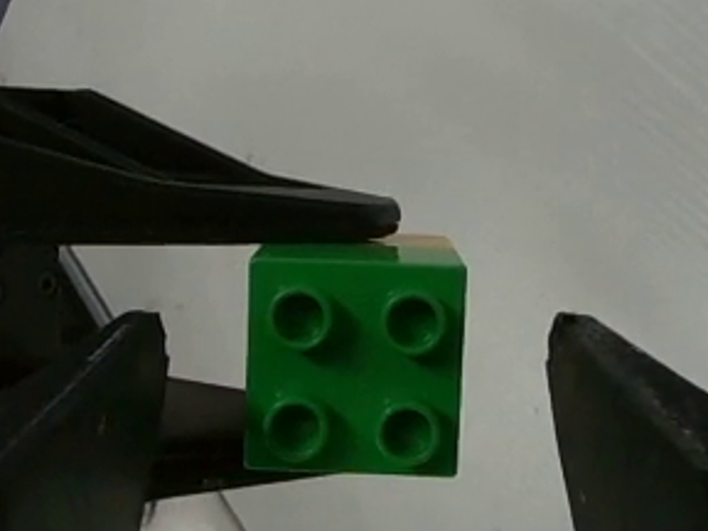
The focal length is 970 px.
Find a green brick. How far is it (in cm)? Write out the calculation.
Position in the image: (357, 357)
Edge pixels: (246, 353), (460, 359)
Span in pixels = √((460 − 246)² + (359 − 353)²) = 214 px
True span ≈ 3.0 cm
Depth = focal length × true span ÷ span in pixels = 970 × 3.0 ÷ 214 = 13.6 cm
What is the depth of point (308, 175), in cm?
47.6
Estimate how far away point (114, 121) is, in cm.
19.6
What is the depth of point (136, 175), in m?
0.152
